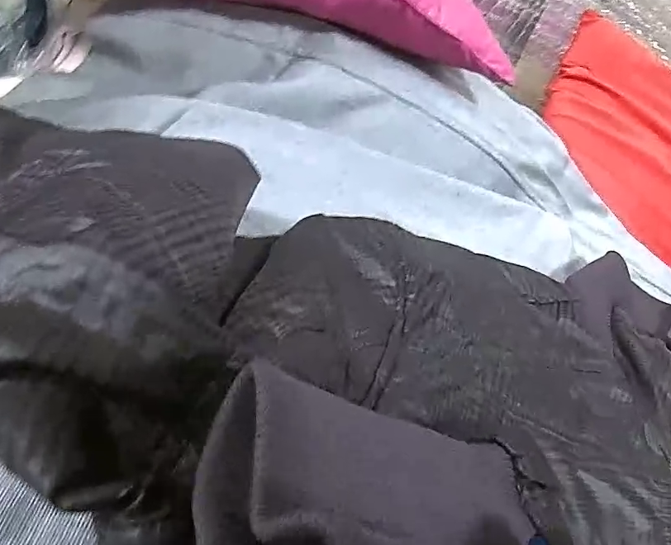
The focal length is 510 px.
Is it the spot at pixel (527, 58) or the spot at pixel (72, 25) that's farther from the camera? The spot at pixel (527, 58).
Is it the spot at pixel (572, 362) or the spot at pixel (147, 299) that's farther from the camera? The spot at pixel (572, 362).
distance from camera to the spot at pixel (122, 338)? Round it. 12 cm.
